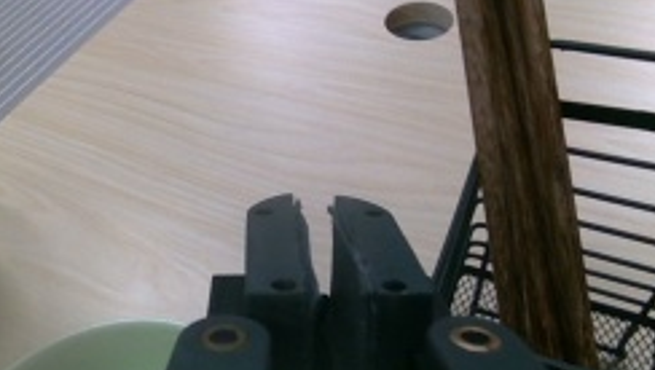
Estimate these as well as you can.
Question: is point (x=301, y=146) closer than 20 cm to the camera
Write 1 for yes and 0 for no.
Answer: 0

Question: How much distance separates the camera from point (x=175, y=199) (cm)? Tell me briefly.
Answer: Estimated at 34.6 cm.

Question: Range to point (x=575, y=4) (cm)? Tell me briefly.
Answer: Estimated at 44.5 cm.

Question: At what distance from the camera does point (x=428, y=49) appear (cm)? Tell me briefly.
Answer: 42.4 cm, roughly.

